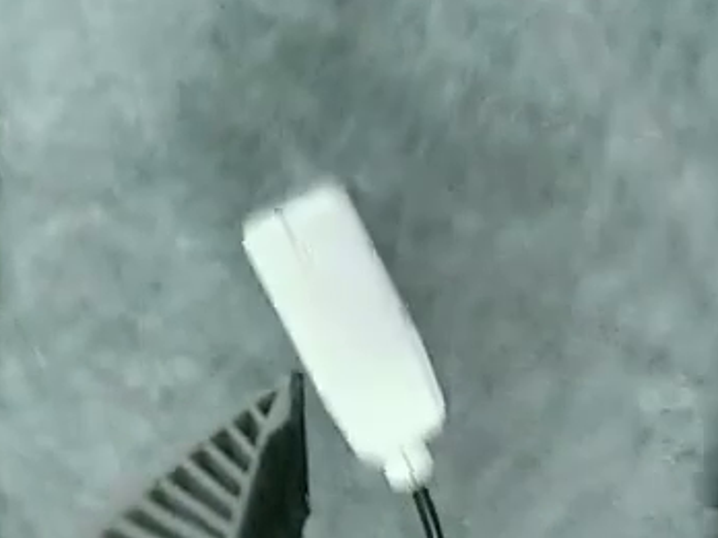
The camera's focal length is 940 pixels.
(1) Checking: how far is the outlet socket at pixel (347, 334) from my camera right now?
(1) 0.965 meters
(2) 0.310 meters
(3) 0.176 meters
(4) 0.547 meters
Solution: 3
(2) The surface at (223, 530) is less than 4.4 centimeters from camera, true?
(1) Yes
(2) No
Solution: 2
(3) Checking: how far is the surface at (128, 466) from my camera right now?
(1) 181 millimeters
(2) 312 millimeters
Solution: 1
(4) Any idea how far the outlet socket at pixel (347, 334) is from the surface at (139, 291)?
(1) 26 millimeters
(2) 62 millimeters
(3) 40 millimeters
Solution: 3
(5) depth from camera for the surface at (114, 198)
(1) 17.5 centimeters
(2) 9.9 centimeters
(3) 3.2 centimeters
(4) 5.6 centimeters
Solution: 1
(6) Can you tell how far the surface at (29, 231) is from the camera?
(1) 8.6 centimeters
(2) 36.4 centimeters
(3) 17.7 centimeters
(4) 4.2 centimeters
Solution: 3
